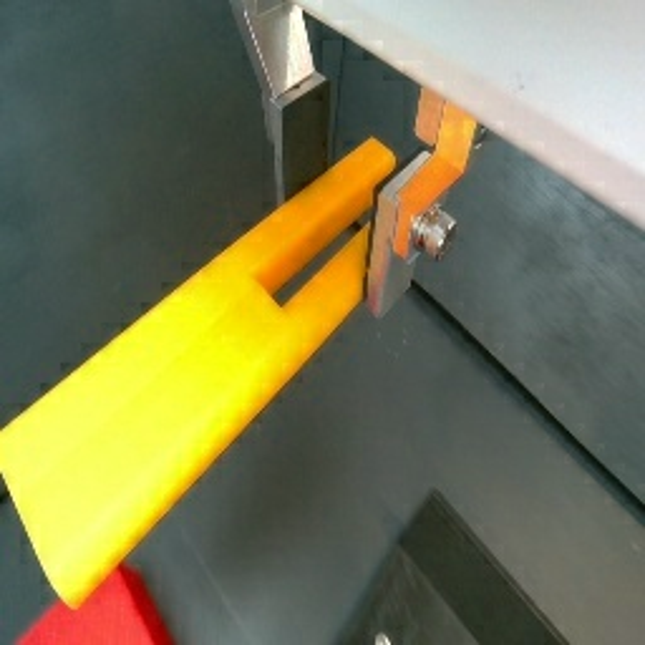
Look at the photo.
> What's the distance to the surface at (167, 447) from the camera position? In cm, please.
9.7 centimeters
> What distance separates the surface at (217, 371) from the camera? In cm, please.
11.0 centimeters
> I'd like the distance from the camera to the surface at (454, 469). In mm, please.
307 millimeters
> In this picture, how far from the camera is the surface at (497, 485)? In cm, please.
30.4 centimeters
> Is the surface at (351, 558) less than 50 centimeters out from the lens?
yes
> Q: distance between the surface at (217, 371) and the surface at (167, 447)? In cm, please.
2.1 centimeters
